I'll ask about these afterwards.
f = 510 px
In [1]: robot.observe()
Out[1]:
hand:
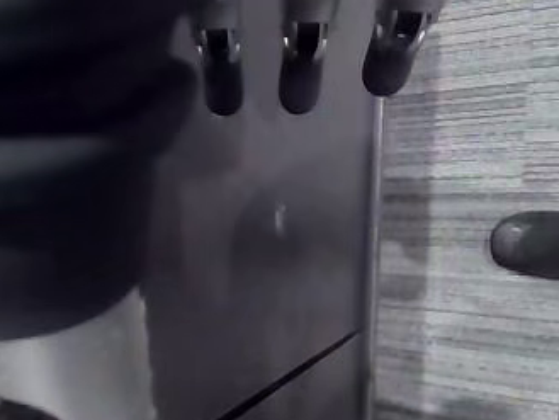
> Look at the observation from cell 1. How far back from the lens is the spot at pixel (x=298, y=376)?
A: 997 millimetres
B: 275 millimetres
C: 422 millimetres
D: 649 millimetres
B
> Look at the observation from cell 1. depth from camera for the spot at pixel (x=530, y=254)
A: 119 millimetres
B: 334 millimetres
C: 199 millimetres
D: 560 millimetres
D
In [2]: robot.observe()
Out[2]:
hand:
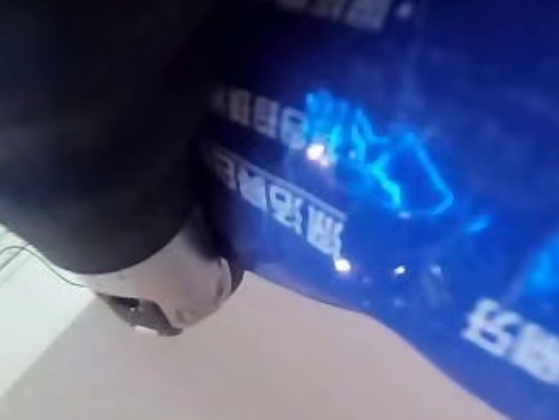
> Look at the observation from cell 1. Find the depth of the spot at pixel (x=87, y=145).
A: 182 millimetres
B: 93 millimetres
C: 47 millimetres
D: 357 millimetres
C
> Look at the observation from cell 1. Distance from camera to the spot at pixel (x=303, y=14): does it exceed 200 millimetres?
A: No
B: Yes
A
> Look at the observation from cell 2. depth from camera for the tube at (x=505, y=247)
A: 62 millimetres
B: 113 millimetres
A
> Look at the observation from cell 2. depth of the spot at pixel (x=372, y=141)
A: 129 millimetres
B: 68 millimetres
B
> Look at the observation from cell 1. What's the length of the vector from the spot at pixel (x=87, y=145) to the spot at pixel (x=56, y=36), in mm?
10 millimetres
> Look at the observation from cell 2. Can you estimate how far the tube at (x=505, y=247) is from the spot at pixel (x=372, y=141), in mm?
20 millimetres
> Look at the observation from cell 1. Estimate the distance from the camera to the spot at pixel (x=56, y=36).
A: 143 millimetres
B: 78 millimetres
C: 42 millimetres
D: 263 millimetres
C
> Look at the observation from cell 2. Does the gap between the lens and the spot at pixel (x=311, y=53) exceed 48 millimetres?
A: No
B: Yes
B
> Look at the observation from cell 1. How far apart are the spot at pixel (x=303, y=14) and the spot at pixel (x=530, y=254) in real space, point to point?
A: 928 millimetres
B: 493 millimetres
B
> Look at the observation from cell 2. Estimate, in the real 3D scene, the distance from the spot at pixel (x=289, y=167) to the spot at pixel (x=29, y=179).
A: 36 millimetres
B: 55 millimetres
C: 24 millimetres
A
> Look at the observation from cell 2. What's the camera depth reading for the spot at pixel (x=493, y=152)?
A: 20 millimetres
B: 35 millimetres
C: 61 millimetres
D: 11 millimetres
C
